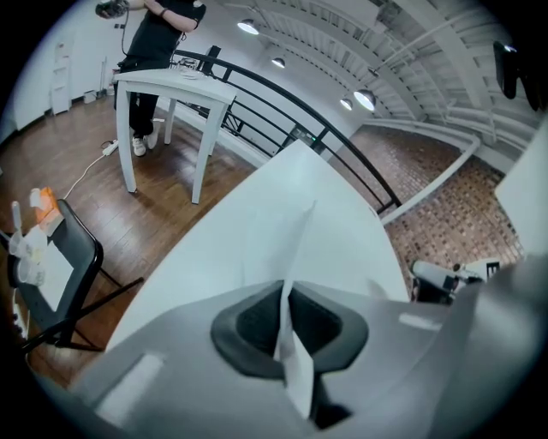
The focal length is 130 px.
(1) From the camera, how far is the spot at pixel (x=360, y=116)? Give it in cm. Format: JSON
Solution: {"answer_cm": 403.5}
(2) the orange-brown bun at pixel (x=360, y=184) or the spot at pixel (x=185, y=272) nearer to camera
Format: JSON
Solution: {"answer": null}
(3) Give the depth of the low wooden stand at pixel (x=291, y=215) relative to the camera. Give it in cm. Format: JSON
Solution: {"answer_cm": null}
